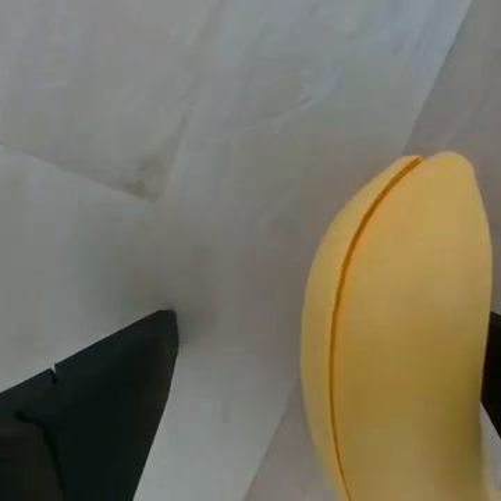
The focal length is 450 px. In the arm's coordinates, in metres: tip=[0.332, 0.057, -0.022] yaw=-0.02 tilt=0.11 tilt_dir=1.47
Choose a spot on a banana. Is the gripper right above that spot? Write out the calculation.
Banana: pixel (398, 334)
Where the gripper would land: (323, 333)
Error right in the image ≈ 0.010 m
Error up in the image ≈ 0.012 m
Image right, in the arm's axes = (cos(yaw), sin(yaw)) = (cos(-0.02), sin(-0.02)) = (1.000, -0.020)
Image up, in the arm's axes = (-sin(yaw), cos(yaw)) = (0.020, 1.000)
Move = error right · image right + error up · image up = 0.010 · (1.000, -0.020) + 0.012 · (0.020, 1.000) = (0.010, 0.012) m
New position = tip + move = (0.332, 0.057) + (0.010, 0.012) = (0.342, 0.069) m
Distance to move = √(0.010² + 0.012²) = 0.016 m
Lined up (within 0.02 m)? 0.016 < 0.02, so yes
